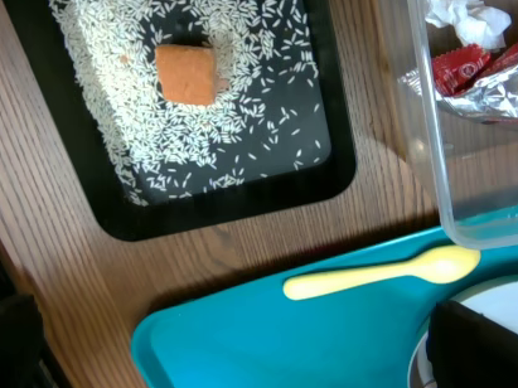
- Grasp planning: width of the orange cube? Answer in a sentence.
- I'd say 37 mm.
